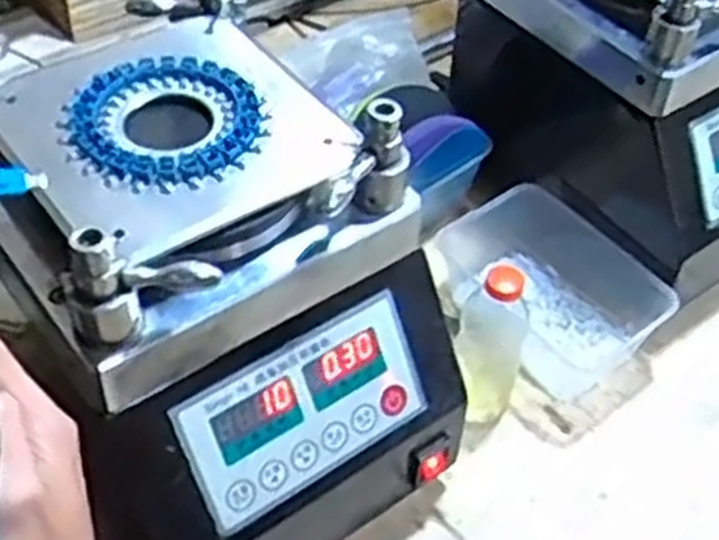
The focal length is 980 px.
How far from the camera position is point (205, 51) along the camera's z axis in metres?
0.610

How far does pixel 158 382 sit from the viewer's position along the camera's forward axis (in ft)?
1.722

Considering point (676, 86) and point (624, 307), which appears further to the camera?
point (624, 307)

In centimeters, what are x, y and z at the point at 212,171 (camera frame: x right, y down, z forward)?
(-8.0, -5.4, 53.4)

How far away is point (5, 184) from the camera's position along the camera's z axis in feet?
1.188

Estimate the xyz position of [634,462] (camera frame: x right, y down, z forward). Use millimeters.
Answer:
(213, 149, 753)

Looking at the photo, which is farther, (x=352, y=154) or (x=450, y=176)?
(x=450, y=176)

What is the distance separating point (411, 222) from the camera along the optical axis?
584mm

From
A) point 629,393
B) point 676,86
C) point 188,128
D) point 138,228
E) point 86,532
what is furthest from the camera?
point 629,393

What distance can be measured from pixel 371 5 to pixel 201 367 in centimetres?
74.8

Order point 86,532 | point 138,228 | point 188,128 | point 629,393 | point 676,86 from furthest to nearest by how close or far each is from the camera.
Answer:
point 629,393
point 676,86
point 188,128
point 138,228
point 86,532

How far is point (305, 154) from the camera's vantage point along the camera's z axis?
55.3 centimetres

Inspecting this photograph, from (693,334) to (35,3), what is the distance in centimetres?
80.6

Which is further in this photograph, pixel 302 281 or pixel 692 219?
pixel 692 219

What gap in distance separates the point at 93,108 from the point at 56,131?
25mm

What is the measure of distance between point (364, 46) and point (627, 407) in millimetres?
385

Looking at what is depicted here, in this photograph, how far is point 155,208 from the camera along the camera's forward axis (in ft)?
1.708

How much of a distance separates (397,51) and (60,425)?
561mm

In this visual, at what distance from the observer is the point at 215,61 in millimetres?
606

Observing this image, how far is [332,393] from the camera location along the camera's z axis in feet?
1.950

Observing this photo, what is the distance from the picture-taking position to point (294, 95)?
0.583 m

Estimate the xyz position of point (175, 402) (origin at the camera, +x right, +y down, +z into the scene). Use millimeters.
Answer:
(-99, 71, 536)

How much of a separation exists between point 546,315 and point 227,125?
0.382 m
